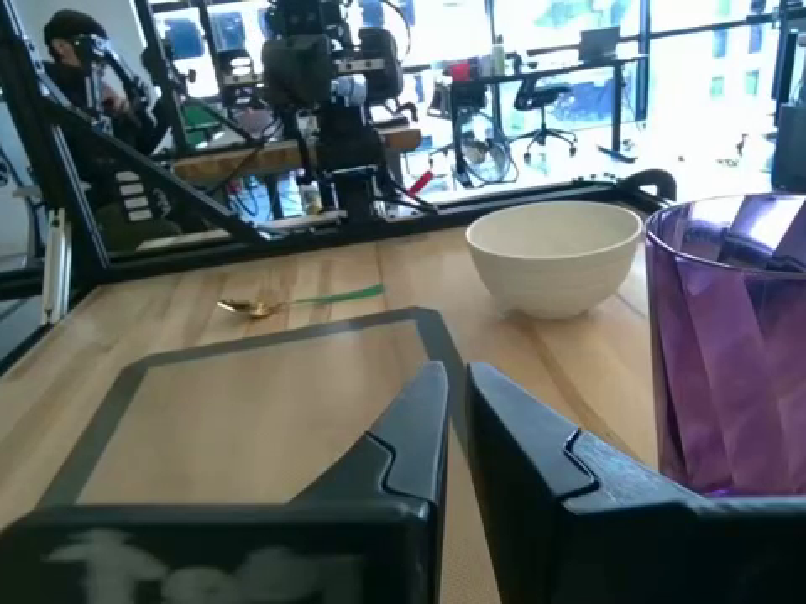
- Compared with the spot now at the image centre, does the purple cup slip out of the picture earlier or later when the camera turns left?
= earlier
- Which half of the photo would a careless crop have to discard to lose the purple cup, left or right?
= right
